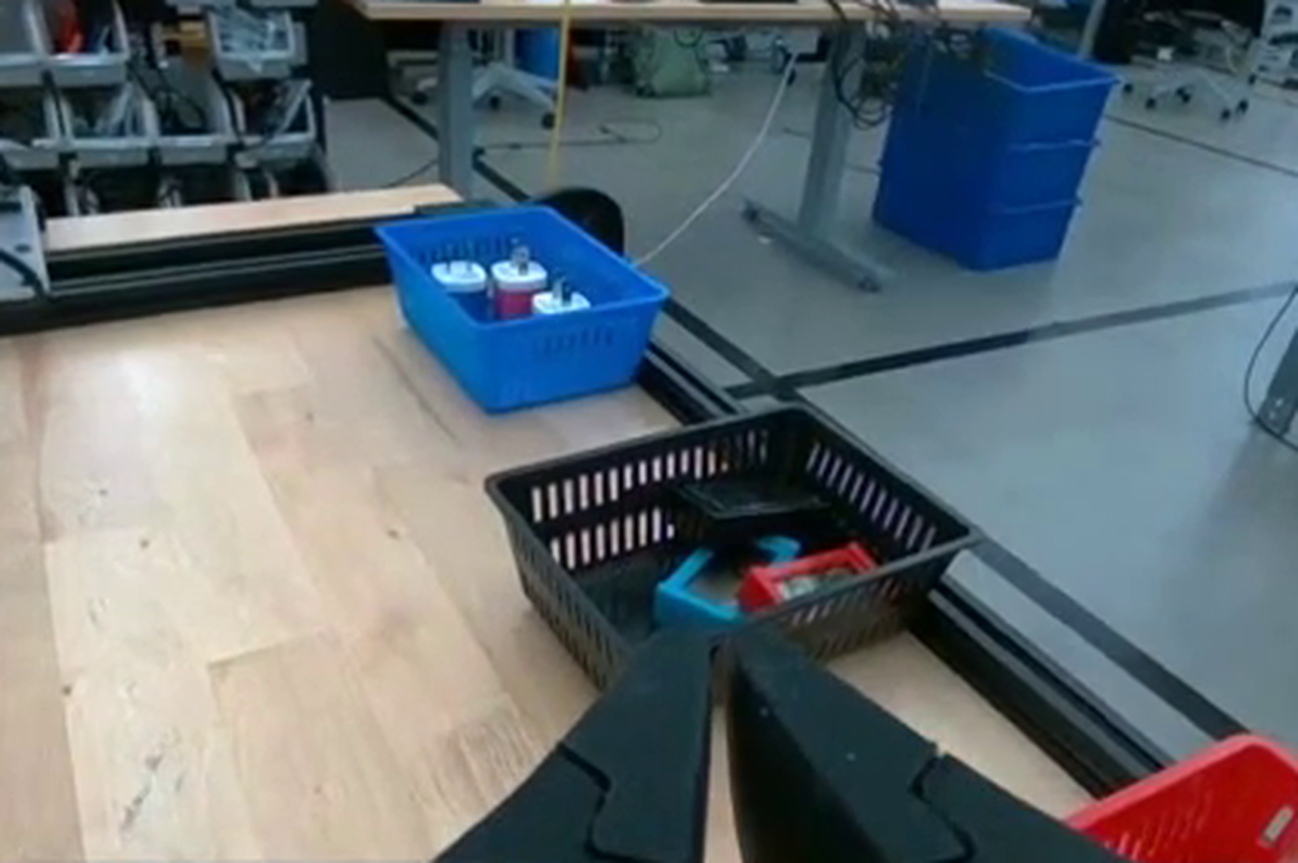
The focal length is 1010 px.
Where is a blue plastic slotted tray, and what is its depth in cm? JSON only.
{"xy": [529, 361], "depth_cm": 51.2}
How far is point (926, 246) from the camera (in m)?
3.198
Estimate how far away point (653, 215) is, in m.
3.211
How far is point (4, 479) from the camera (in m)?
0.446
